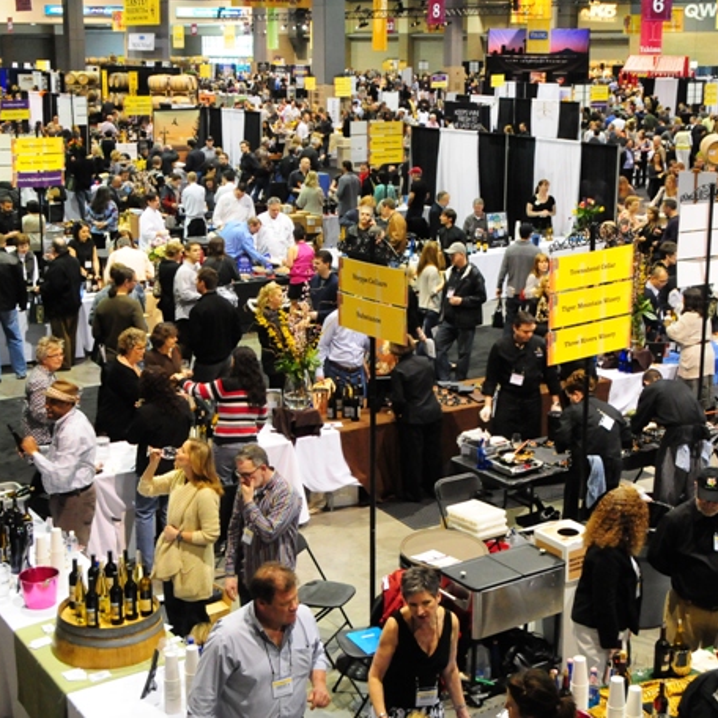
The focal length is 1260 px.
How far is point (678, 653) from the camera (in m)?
6.758
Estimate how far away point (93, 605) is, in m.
7.041
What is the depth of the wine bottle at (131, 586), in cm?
717.2
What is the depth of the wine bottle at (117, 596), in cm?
726.4
